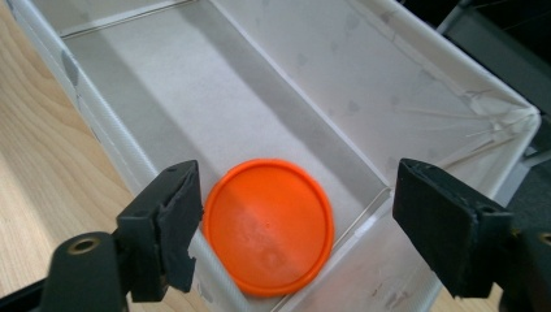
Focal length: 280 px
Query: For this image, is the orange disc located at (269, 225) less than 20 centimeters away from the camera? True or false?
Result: false
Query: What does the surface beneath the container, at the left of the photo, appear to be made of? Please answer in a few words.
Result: Wood or wood-effect laminate.
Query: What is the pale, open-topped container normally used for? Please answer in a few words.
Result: Storing or holding items.
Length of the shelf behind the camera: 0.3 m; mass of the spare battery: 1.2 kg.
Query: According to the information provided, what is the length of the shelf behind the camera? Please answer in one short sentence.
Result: The shelf behind the camera is 0.3 m long.
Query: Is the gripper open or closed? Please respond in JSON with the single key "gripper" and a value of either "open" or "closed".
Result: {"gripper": "open"}
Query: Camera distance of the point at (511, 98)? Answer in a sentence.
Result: From the lens, the point at (511, 98) is about 24.1 centimeters away.
